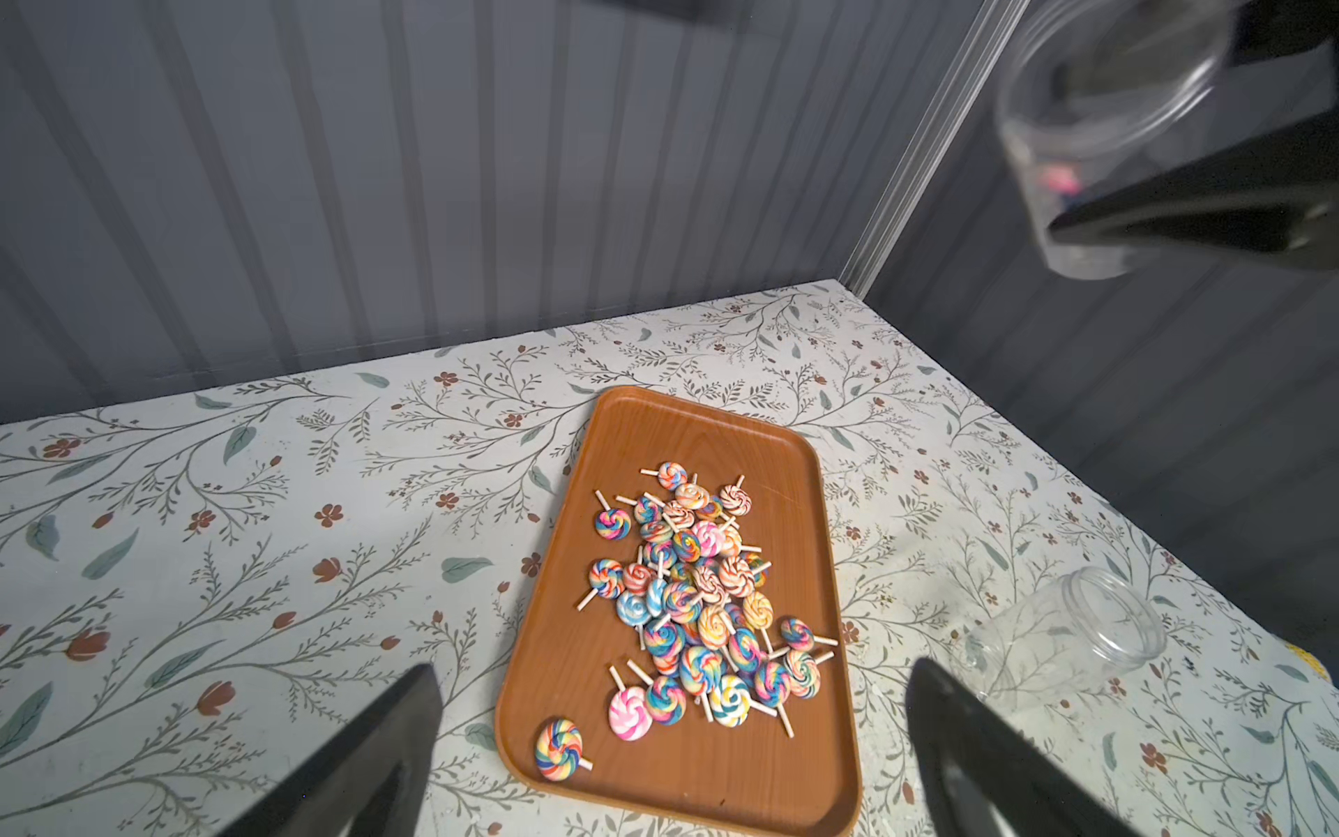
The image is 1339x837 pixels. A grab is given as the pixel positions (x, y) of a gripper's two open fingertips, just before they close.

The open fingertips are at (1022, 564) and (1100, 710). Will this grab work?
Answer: Yes

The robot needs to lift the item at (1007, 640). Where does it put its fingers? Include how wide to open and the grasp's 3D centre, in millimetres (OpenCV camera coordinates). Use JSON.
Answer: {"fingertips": [[1031, 573], [1131, 697]], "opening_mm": 76, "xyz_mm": [261, 128, 300]}

